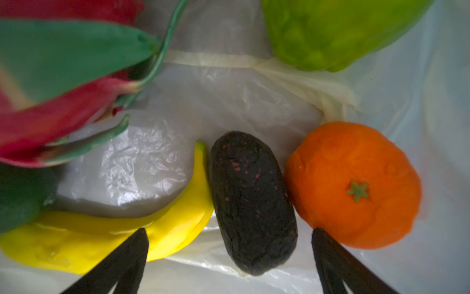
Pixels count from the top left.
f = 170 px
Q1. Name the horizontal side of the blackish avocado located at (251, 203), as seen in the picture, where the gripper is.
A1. Left.

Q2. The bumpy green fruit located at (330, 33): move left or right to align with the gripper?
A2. Left.

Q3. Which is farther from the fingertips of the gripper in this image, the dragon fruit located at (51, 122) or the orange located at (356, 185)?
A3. The dragon fruit.

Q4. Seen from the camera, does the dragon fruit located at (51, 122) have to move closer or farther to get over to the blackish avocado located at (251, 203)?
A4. Farther.

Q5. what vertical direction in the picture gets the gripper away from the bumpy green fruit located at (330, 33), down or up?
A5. Down.

